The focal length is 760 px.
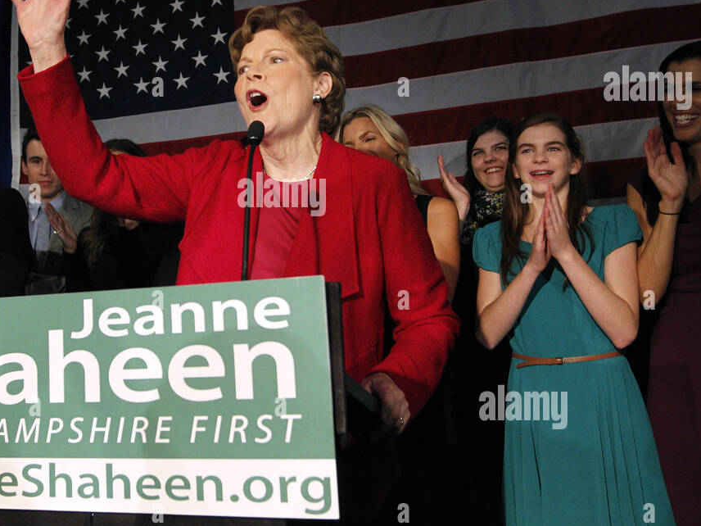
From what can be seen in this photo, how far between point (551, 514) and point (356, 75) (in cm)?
243

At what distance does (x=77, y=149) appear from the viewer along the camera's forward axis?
1.62m

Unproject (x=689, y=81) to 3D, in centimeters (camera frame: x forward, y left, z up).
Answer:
(286, -122, 66)

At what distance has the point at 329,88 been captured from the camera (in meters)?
1.94

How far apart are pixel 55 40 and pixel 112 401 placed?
2.69ft

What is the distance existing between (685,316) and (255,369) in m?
1.94

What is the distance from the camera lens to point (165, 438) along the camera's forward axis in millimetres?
1163

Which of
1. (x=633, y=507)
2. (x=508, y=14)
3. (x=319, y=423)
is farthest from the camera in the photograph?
(x=508, y=14)

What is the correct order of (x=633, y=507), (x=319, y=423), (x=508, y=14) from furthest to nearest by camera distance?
(x=508, y=14), (x=633, y=507), (x=319, y=423)

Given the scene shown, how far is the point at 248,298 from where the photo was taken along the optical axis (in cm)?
115

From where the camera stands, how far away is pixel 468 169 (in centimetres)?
334

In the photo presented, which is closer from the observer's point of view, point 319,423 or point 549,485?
point 319,423

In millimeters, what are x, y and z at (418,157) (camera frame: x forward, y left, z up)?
(3852, -334, 527)

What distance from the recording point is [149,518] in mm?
1174

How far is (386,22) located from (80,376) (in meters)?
3.16

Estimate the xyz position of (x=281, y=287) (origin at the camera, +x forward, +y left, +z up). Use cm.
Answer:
(113, 10, -4)

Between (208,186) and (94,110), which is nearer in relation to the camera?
(208,186)

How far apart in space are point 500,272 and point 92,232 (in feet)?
5.57

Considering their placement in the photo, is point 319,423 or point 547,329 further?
point 547,329

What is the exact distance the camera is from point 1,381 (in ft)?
4.02

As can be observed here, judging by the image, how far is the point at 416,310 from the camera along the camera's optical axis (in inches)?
68.5

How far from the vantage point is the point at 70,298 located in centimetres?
122

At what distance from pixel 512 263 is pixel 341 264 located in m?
1.04
